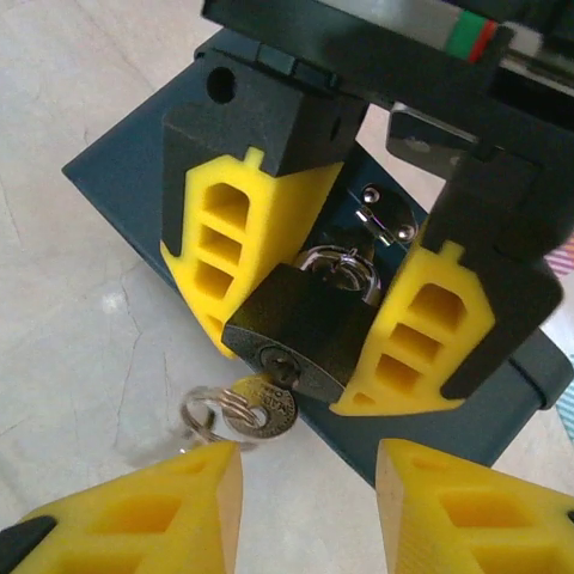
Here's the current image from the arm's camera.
Name the object, the shiny clasp at [385, 218] or the little tan metal key at [266, 408], that is closer to the gripper's fingertips. Return JSON.
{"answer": "little tan metal key"}
what move in the camera's directions, left/right, up/down and forward/back, gets the shiny clasp at [385, 218] to where the small dark-bodied padlock at [305, 327] is? In centimeters, please. Count left and up and forward as positive. Return JSON.
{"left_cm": 2.4, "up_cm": -3.0, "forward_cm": -3.0}
